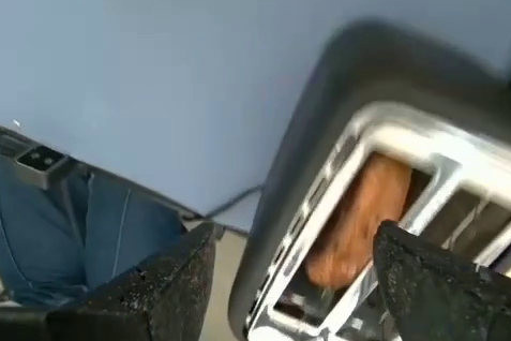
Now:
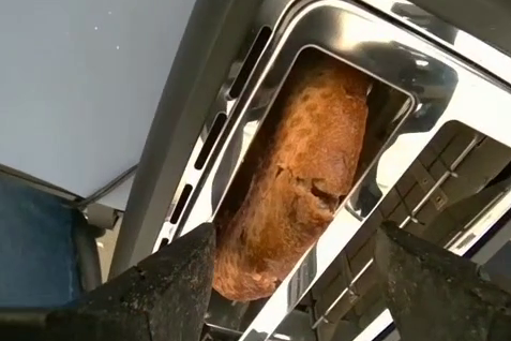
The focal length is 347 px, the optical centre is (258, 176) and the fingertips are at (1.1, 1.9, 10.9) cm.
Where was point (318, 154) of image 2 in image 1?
[381, 202]
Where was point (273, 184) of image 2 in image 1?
[356, 215]
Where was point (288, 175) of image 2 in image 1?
[364, 210]
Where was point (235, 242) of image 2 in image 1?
[331, 248]
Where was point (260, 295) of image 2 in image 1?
[344, 283]
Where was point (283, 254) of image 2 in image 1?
[357, 259]
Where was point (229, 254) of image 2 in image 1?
[327, 255]
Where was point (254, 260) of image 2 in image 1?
[342, 259]
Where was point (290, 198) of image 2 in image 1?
[364, 224]
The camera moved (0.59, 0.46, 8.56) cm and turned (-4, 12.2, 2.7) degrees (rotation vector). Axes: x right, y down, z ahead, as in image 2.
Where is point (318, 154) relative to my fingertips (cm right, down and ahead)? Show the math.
In image 1: (381, 202)
Lens distortion: small
With the camera's turn undone = (381, 202) rotated by (4, -12.2, -2.7) degrees = (303, 173)
Shift in y = 173 - 154 = 19 px
Pixels from centre = 173 - 176 = -3 px
Depth = (focal length · move down - pixels from centre · move ahead) / shift = (347 · 0.46 - (-3) · 8.56) / 19 = (159.62 - (-25.68)) / 19 = 185.3 / 19 = 9.8 cm
Right of the camera = (x - centre x) · depth / focal length = (318 - 258) · 9.8 / 347 = 1.7 cm
Down from the camera = (y - centre y) · depth / focal length = (154 - 176) · 9.8 / 347 = -0.6 cm
From the fingertips = (right, down, depth) - fingertips = (1.7, -0.6, 9.8) - (1.1, 1.9, 10.9) = (0.6, -2.5, -1.1) cm
Between the fingers? no
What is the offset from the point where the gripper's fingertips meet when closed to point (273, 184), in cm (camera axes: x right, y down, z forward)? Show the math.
In image 1: (356, 215)
Lens distortion: small
With the camera's turn undone = (356, 215) rotated by (4, -12.2, -2.7) degrees = (280, 187)
Shift in x = 280 - 273 = 7 px, too small to triangulate
Estimated depth ≈ 10.6 cm
Right of the camera = (x - centre x) · depth / focal length = (273 - 258) · 10.6 / 347 = 0.5 cm
Down from the camera = (y - centre y) · depth / focal length = (184 - 176) · 10.6 / 347 = 0.2 cm
From the fingertips = (right, down, depth) - fingertips = (0.5, 0.2, 10.6) - (1.1, 1.9, 10.9) = (-0.6, -1.7, -0.3) cm
Between the fingers? maybe
